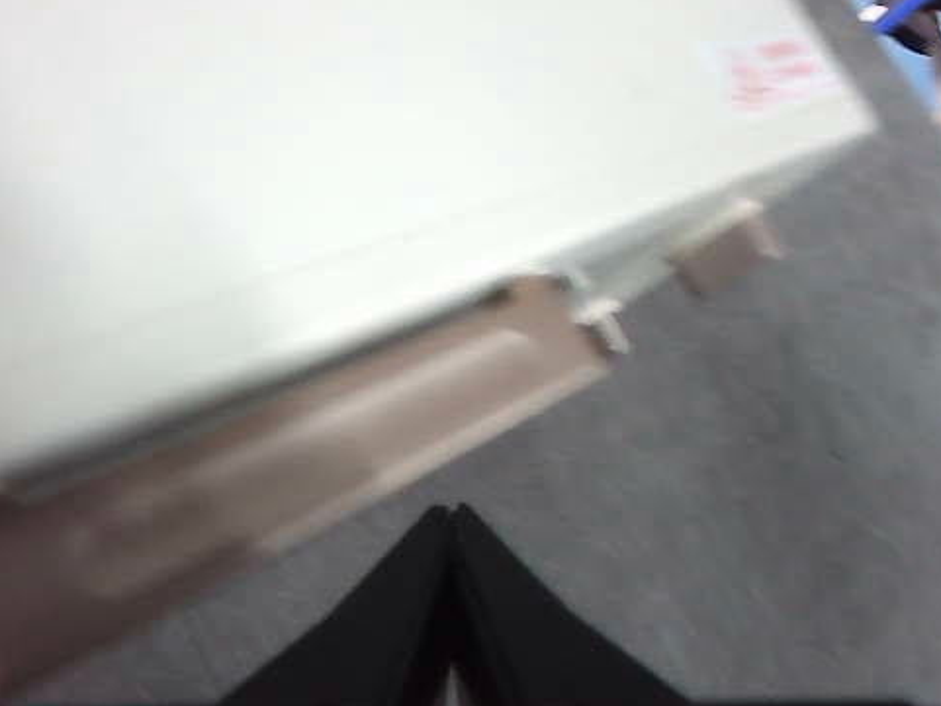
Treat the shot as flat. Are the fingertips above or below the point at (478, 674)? Above.
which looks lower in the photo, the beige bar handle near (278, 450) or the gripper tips The gripper tips.
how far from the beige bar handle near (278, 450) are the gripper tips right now 45 mm.
